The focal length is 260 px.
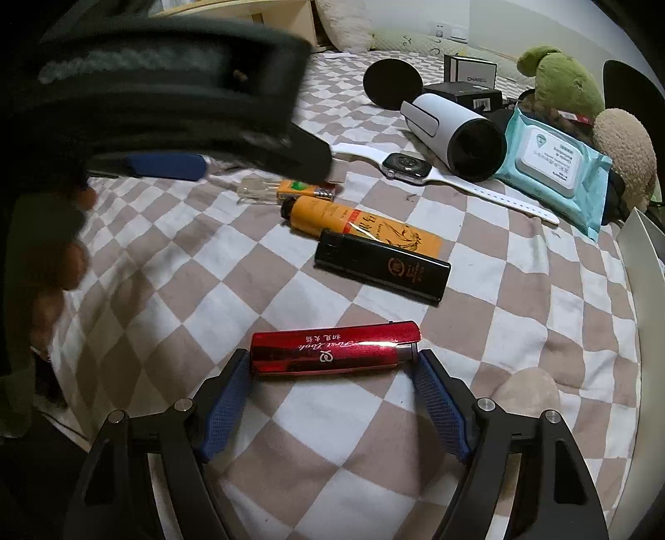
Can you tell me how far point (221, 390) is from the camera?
0.266 ft

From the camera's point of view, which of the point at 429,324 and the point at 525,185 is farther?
the point at 525,185

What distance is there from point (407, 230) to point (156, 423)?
0.554ft

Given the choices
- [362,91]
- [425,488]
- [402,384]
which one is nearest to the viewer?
[425,488]

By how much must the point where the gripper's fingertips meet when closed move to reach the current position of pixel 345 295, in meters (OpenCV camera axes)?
(0.005, -0.031, 0.016)

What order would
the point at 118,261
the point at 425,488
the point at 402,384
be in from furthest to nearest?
the point at 118,261
the point at 402,384
the point at 425,488

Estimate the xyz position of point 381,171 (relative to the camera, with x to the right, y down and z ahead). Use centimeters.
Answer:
(4.3, -10.5, 21.7)

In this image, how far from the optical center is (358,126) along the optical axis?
0.949 feet

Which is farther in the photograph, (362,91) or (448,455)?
(362,91)

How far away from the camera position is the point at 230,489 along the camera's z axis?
0.266 feet

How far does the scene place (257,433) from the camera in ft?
0.330

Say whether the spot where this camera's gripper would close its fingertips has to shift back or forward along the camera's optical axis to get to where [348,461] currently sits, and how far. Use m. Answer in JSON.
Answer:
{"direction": "back", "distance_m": 0.036}

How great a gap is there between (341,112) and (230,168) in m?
0.204

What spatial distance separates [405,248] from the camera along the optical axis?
15.5 cm

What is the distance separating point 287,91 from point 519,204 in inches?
9.06

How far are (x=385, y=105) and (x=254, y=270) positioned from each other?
0.365 metres

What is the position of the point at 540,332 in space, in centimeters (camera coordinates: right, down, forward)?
(12.3, 2.8, 11.6)

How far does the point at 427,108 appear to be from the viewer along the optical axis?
212 mm

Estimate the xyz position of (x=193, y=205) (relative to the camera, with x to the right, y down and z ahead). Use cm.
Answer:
(-13.3, -7.5, 20.6)

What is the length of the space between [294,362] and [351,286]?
58 millimetres

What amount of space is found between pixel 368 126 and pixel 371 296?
10.30 inches

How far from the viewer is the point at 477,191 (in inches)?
7.52

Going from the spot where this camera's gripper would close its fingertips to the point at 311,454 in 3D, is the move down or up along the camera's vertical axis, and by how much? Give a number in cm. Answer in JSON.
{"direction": "down", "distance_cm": 3.8}

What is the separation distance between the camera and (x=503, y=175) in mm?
199

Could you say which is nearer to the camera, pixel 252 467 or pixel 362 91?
pixel 252 467

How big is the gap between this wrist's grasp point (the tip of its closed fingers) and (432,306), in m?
0.059

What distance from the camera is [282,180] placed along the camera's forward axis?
0.218 m
